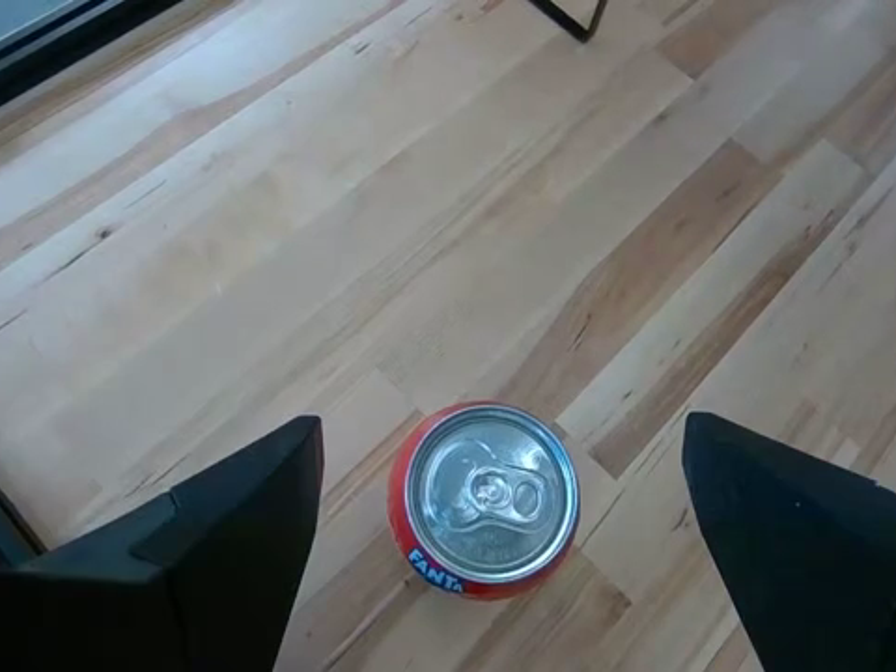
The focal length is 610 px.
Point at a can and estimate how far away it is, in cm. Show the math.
Pixel: (480, 478)
Endpoints: (483, 402), (483, 598)
Size in the image = 598 − 402 = 196 px
Physical size ≈ 6.0 cm
Depth = focal length × physical size / size in the image = 610 × 6.0 / 196 = 18.7 cm
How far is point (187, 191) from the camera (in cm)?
35.1
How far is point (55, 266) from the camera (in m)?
0.329
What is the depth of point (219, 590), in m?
0.070
